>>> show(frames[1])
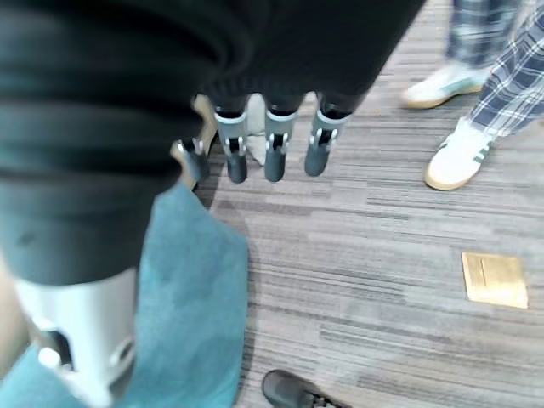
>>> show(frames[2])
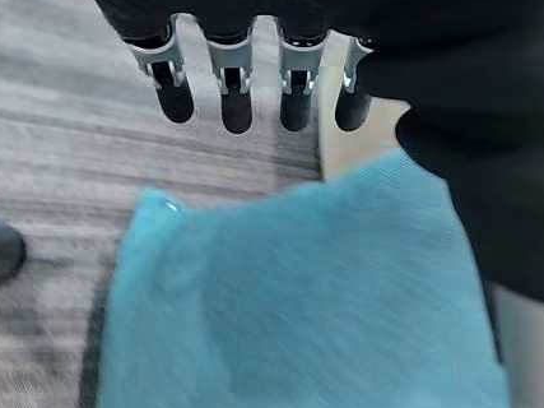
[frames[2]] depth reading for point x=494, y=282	6.6 centimeters.
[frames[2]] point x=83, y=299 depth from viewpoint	43.0 centimeters.
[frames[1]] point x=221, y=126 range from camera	15.1 centimeters.
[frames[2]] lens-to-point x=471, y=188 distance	6.0 centimeters.
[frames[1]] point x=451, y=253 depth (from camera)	57.6 centimeters.
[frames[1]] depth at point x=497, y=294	52.4 centimeters.
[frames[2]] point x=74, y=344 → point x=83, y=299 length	4.4 centimeters.
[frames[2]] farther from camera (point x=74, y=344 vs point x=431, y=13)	Point x=74, y=344.
